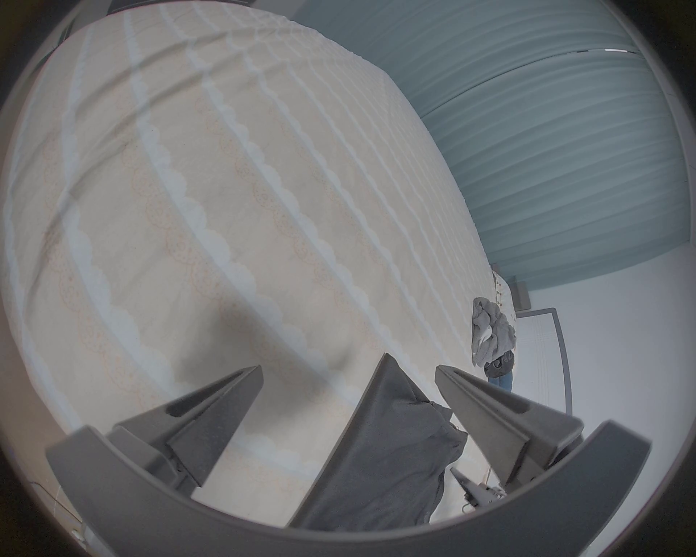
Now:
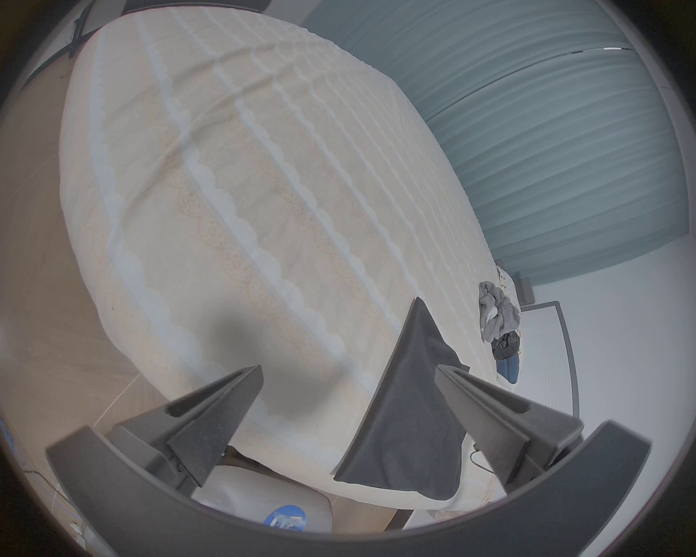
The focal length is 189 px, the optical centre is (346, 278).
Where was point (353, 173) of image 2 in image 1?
[302, 193]
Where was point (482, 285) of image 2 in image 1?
[476, 302]
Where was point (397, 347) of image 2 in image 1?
[352, 424]
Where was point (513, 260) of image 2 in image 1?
[510, 264]
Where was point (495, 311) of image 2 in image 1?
[489, 332]
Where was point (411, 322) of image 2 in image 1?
[374, 391]
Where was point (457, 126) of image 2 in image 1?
[454, 122]
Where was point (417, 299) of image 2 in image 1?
[386, 356]
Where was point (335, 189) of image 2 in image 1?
[266, 224]
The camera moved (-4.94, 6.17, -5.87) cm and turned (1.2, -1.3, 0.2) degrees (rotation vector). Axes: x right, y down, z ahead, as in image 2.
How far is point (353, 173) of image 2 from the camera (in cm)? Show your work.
Match in image 1: (302, 193)
Lens distortion: too large to triangulate
Estimated depth ~ 23.5 cm
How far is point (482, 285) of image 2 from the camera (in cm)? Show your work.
Match in image 1: (476, 302)
Lens distortion: too large to triangulate
Estimated depth ~ 58.5 cm
